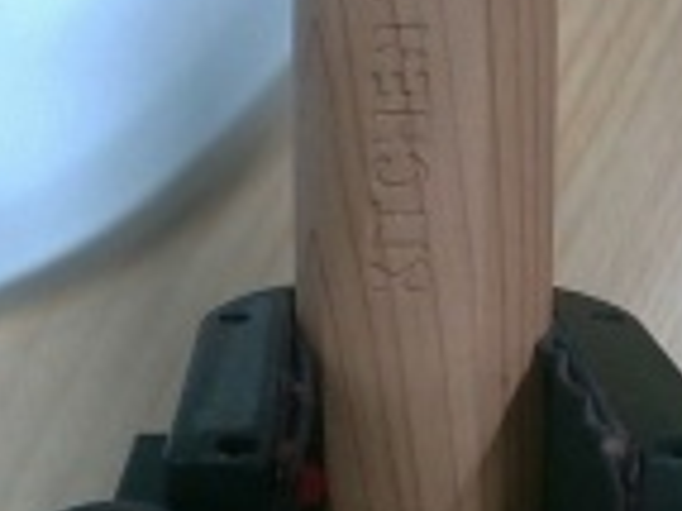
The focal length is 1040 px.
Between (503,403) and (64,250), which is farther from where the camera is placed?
(64,250)

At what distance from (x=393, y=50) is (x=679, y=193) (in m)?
0.09

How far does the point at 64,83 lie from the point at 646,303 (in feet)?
0.33

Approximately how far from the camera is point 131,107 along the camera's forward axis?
16.7 centimetres

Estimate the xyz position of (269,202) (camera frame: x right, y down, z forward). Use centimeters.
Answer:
(-1.2, -0.8, 17.3)

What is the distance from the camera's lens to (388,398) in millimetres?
92

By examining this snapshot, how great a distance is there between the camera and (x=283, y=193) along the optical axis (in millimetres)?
173

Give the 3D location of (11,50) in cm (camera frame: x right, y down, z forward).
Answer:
(-5.4, -3.3, 17.1)

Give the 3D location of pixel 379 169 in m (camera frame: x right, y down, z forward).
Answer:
(0.003, -0.007, 0.093)

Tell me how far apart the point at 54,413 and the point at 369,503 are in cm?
9.1

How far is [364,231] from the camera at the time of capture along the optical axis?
0.306ft

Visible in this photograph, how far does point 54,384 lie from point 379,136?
97mm

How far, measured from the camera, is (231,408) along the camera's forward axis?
8.3 cm

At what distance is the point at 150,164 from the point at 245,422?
9.2 cm

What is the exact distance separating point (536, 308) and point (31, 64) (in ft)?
0.35

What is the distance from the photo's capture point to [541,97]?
0.10 metres

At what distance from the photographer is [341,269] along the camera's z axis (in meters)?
0.09

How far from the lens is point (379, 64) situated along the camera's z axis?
93 millimetres

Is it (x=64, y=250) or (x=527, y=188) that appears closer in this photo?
(x=527, y=188)

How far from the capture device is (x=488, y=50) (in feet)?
0.30
